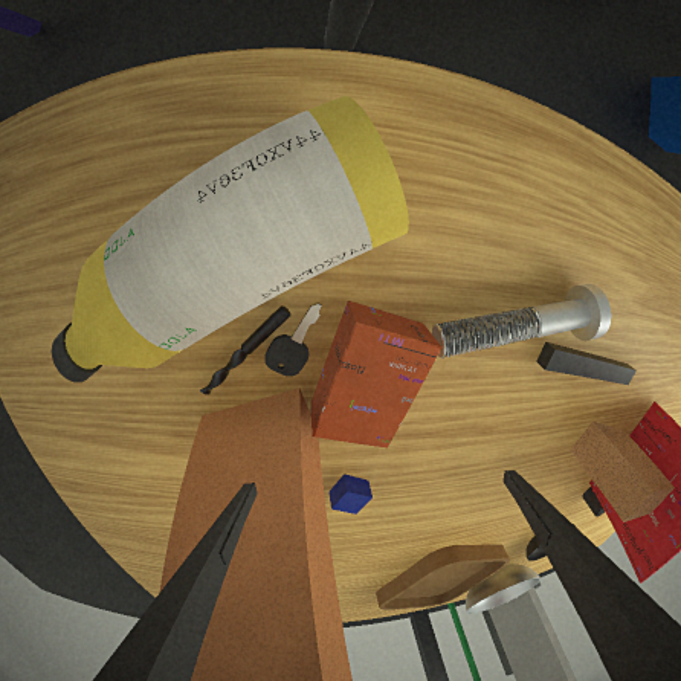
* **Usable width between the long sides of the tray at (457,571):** 5.5 in
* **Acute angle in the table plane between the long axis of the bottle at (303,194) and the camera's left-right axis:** 26 degrees
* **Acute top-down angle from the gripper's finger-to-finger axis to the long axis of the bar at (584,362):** 16 degrees
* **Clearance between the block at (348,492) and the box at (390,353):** 2.4 in
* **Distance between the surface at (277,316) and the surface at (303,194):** 3.4 in
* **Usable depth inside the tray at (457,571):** 0.7 in
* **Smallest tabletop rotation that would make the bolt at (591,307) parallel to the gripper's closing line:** 6 degrees
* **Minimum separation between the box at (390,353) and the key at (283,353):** 0.4 in
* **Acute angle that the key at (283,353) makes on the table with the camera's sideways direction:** 57 degrees
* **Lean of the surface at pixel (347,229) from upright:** 59 degrees
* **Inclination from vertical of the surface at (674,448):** 15 degrees
